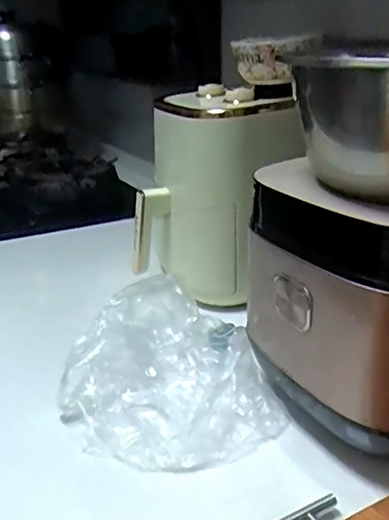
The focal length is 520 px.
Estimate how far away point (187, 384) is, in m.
0.517
